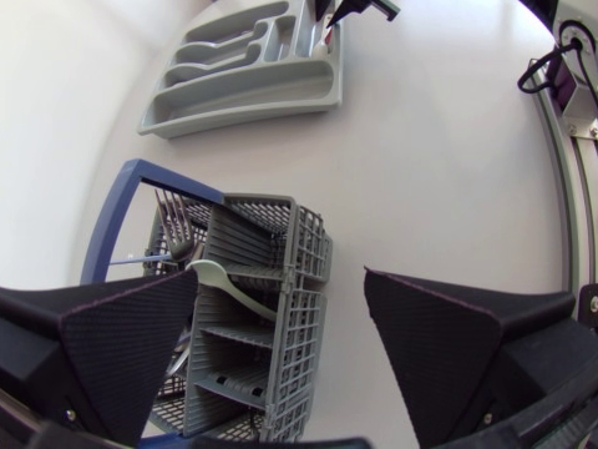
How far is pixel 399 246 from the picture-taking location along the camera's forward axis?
28.0cm

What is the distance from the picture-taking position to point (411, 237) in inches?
10.90

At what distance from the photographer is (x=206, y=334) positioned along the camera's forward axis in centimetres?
21.5

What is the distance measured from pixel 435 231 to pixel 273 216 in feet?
0.543

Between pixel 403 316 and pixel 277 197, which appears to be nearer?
pixel 403 316

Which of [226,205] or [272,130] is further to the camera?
[272,130]

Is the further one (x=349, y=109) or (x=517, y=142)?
(x=349, y=109)

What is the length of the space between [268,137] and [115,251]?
35.7 cm

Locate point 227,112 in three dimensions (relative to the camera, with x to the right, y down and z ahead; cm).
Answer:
(-9.7, -15.2, 35.6)

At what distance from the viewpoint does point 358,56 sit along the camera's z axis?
0.362 metres

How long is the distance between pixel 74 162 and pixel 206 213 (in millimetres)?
565

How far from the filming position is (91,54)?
19.43 inches

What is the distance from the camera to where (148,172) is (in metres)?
0.155

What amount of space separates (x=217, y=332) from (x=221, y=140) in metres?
0.307

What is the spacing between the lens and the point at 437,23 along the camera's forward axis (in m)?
0.327

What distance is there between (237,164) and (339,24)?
0.271m

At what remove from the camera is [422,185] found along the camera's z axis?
0.286 m

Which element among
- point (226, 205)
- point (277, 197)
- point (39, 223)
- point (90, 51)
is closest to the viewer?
point (277, 197)

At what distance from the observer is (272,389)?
0.169 metres

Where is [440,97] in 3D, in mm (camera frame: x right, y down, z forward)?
(183, -156, 300)

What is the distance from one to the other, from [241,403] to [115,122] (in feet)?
2.358

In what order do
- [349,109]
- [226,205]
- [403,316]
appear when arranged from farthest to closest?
[349,109], [226,205], [403,316]

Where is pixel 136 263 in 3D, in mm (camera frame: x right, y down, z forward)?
(-271, 71, 416)
